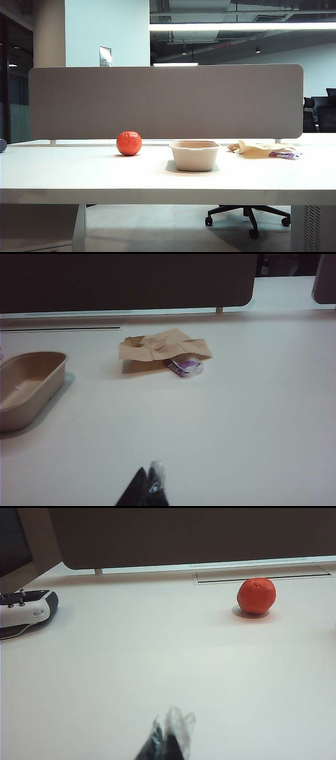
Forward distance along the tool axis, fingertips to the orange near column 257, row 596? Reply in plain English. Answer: 0.406 m forward.
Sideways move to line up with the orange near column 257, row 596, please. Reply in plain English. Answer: 0.136 m right to line up with the orange near column 257, row 596.
